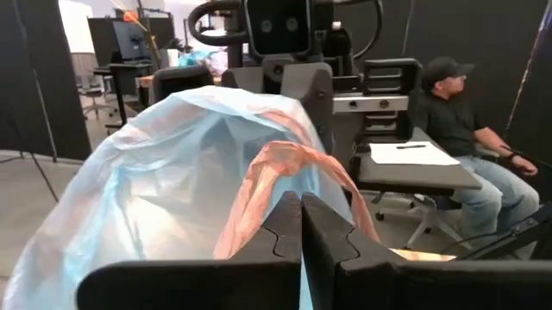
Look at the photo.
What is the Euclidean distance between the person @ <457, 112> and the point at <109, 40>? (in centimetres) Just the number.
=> 370
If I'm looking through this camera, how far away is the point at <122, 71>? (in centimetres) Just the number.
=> 347
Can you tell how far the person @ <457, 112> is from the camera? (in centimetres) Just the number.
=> 168
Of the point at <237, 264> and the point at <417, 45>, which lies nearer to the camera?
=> point at <237, 264>
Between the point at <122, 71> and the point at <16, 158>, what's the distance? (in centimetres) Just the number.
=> 153
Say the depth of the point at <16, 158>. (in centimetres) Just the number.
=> 312
